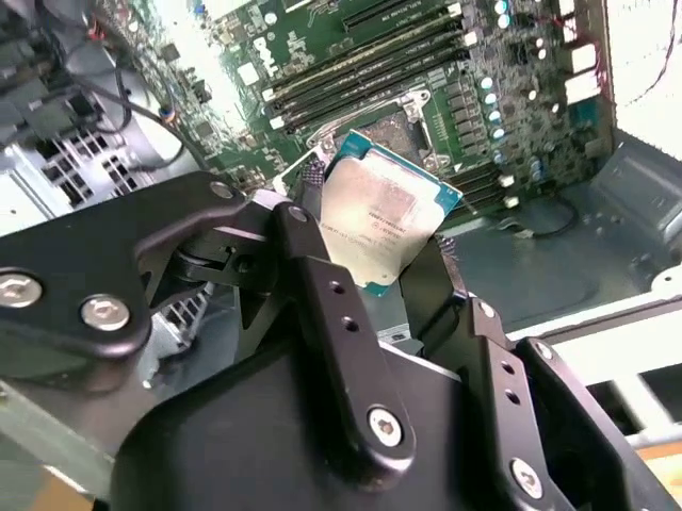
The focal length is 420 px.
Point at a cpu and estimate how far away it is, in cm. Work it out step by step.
Location: (378, 213)
Edges: (322, 186), (423, 246)
Apparent size = √((423 - 322)² + (246 - 186)²) = 117 px
Real size ≈ 4.0 cm
Distance = focal length × real size / apparent size = 420 × 4.0 / 117 = 14.4 cm
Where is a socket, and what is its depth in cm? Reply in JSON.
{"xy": [404, 127], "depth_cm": 33.1}
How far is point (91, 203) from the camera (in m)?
0.311
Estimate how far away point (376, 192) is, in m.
0.137
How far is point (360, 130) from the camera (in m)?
0.333
